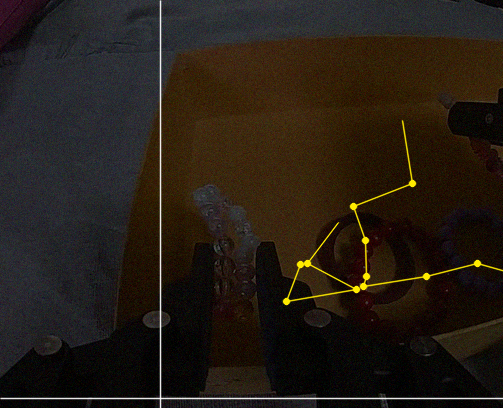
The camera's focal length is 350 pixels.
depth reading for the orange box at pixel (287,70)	23.0 cm
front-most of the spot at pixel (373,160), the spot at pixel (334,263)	The spot at pixel (334,263)
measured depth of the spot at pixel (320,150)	23.0 cm
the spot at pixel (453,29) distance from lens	34.4 cm
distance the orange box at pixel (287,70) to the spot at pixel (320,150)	6.1 cm
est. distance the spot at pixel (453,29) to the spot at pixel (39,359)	48.5 cm
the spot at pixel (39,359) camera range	6.4 cm
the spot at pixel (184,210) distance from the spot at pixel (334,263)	9.3 cm
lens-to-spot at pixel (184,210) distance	20.7 cm
